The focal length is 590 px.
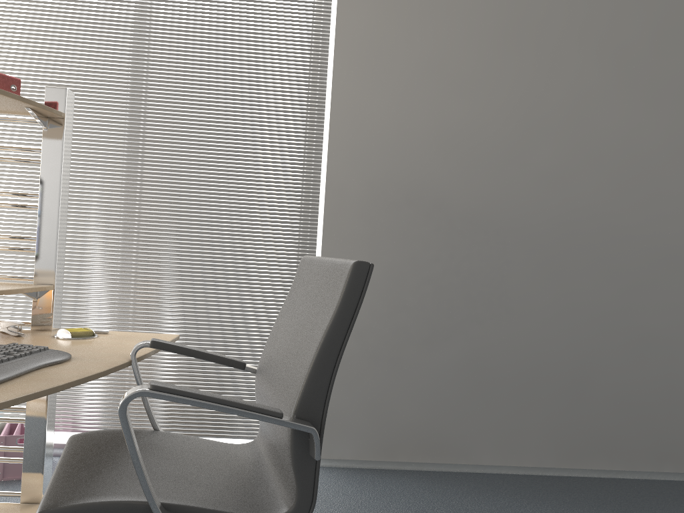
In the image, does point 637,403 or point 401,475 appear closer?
point 401,475

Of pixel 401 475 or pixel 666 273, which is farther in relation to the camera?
pixel 666 273

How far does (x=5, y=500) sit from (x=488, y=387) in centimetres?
220

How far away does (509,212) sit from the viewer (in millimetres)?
3008

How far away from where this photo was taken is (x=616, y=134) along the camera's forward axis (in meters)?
3.04

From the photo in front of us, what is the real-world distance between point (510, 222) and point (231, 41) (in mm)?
1679

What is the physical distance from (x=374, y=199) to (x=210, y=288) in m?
0.94

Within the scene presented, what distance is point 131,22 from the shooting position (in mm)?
2939

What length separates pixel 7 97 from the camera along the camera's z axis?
1.76 meters

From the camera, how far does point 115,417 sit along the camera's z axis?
295 centimetres

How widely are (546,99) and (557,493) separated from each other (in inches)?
75.8

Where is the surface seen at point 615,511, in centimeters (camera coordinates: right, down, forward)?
(120, 112, 260)

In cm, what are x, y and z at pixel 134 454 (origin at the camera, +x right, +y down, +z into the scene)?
(-39, 37, 112)

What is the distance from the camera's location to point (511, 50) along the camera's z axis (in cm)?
300

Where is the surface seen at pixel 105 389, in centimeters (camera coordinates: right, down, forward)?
(-118, 66, 295)

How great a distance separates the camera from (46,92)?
6.63ft

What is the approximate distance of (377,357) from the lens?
9.74 ft

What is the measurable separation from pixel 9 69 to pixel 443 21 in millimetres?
2154

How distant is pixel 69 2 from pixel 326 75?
4.32 ft

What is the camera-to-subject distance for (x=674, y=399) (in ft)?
10.1
